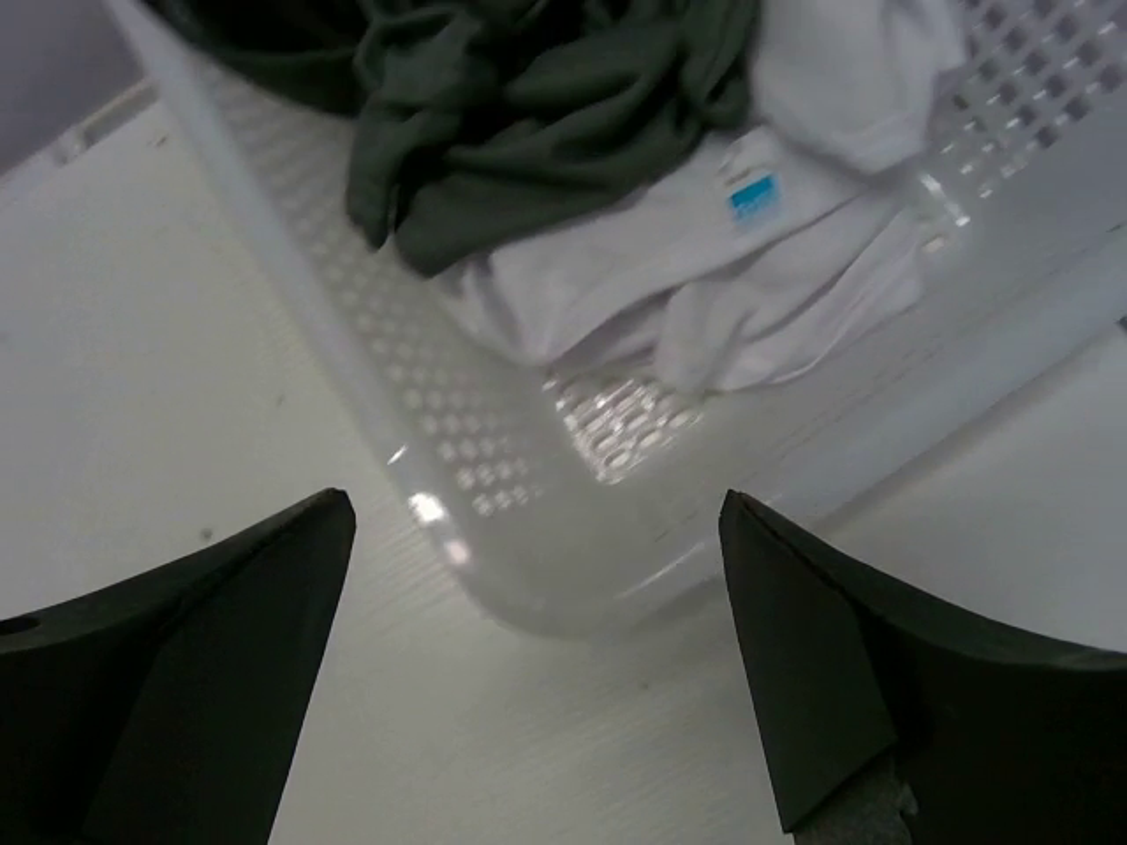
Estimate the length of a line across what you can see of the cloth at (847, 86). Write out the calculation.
Real size ≈ 5.6 cm
Edges: (754, 86), (939, 86)
Apparent size = 939 - 754 = 185 px
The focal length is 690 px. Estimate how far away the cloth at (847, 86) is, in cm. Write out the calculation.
Distance = focal length · real size / apparent size = 690 · 5.6 / 185 = 20.9 cm
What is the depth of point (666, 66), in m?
0.233
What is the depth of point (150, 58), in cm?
23.5
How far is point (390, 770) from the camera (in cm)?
30.2
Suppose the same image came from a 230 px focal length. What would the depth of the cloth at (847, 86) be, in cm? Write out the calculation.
Distance = focal length · real size / apparent size = 230 · 5.6 / 185 = 7.0 cm
